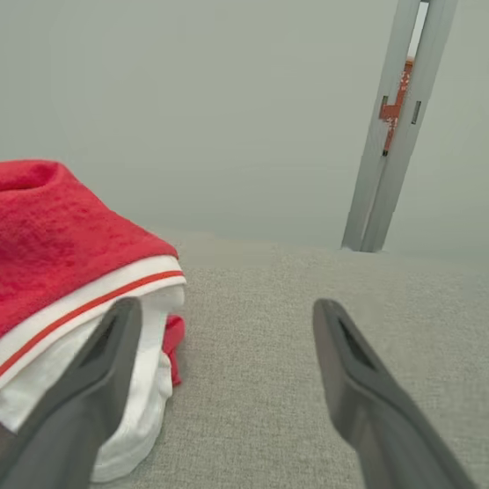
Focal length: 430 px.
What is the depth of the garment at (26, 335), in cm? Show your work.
True size ≈ 12.4 cm
Edge pixels: (0, 424), (74, 177)
Size in the image = √((74 − 0)² + (424 − 177)²) = 258 px
Distance = focal length × true size / size in the image = 430 × 12.4 / 258 = 20.7 cm
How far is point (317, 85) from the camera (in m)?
0.663
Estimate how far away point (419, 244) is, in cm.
78.1
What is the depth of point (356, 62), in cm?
64.2
